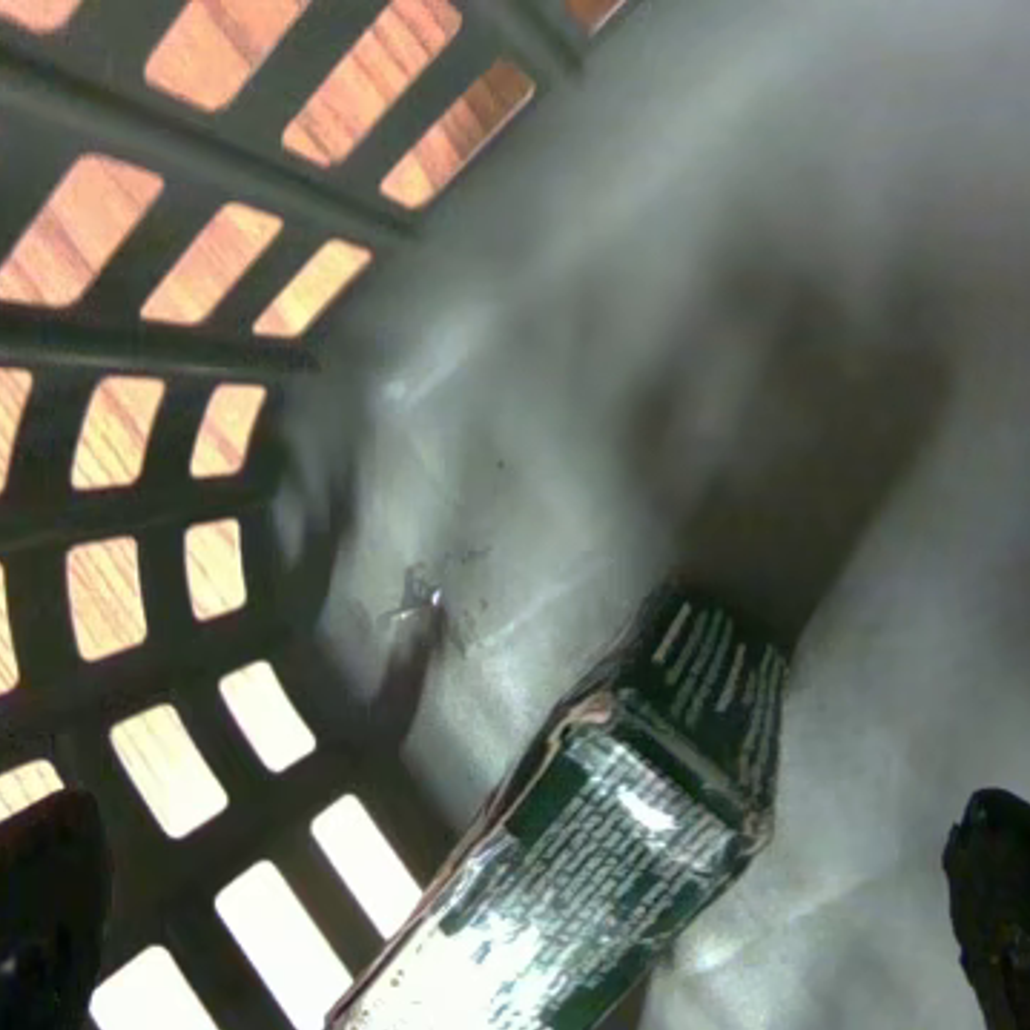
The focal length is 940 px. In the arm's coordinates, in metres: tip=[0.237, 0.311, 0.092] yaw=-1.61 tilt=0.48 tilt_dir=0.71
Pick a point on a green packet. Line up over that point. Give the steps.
Green packet: pixel (624, 821)
Where the gripper would land: (541, 808)
Gap right in the image ≈ 0.009 m
Gap up in the image ≈ 0.000 m
Image right, in the arm's axes = (cos(yaw), sin(yaw)) = (cos(-1.61), sin(-1.61)) = (-0.039, -0.999)
Image up, in the arm's axes = (-sin(yaw), cos(yaw)) = (0.999, -0.039)
Move = gap right × image right + gap up × image up = 0.009 × (-0.039, -0.999) + 0.000 × (0.999, -0.039) = (0.000, -0.009) m
Target = tip + move = (0.237, 0.311) + (0.000, -0.009) = (0.237, 0.302) m
Length of the move = √(0.000² + (-0.009)²) = 0.009 m
Lined up already (within 0.02 m)? 0.009 < 0.02, so yes
